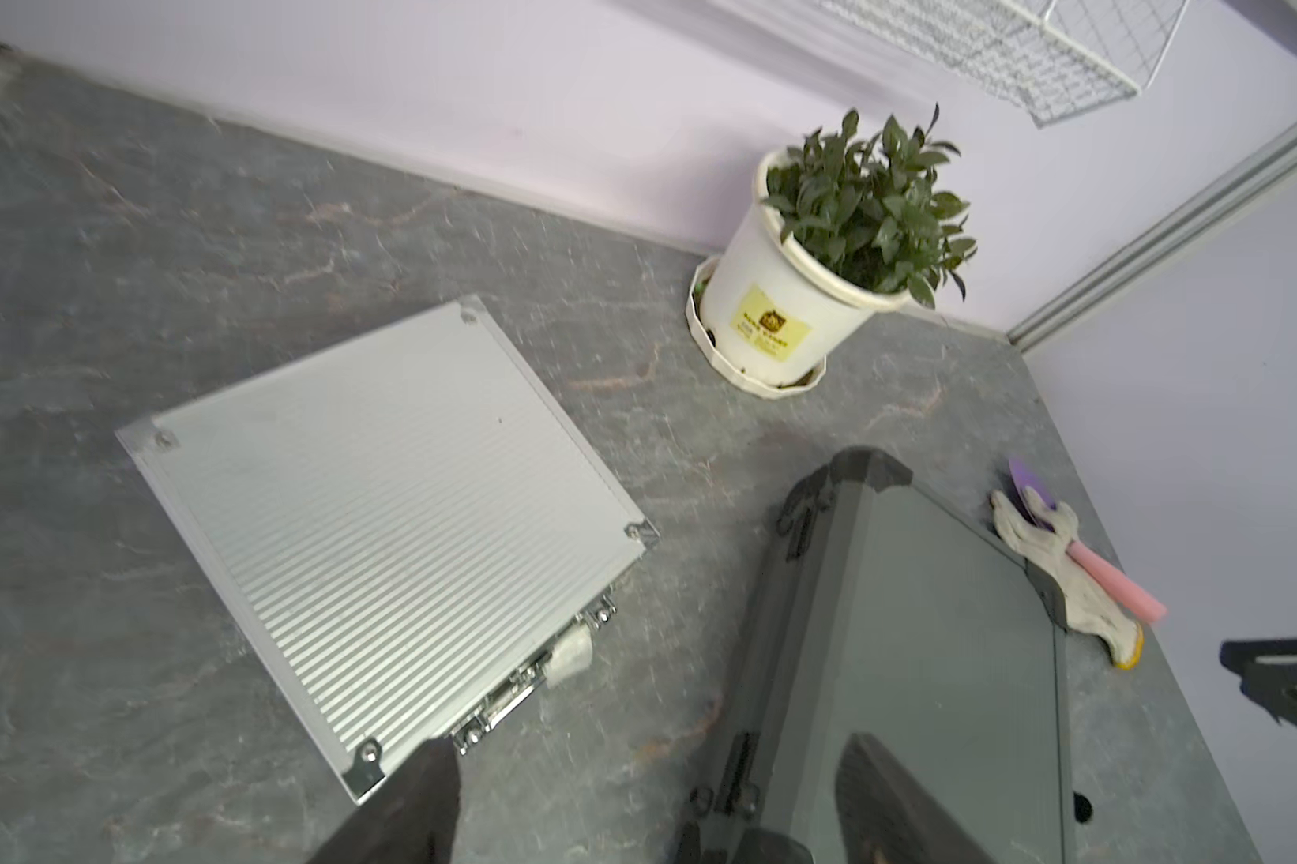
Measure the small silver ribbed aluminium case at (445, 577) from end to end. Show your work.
Physical span ≈ 22.4 cm
Endpoints: (302, 359), (523, 696)
Span in the image = √((523 − 302)² + (696 − 359)²) = 403 px
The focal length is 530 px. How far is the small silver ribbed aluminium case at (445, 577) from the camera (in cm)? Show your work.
Depth = focal length × physical span ÷ span in the image = 530 × 22.4 ÷ 403 = 29.5 cm
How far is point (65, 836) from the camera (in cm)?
23.6
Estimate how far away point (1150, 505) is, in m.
0.67
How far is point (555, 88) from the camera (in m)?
0.47
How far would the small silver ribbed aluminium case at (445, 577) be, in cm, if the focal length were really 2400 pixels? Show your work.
Depth = focal length × physical span ÷ span in the image = 2400 × 22.4 ÷ 403 = 133.4 cm
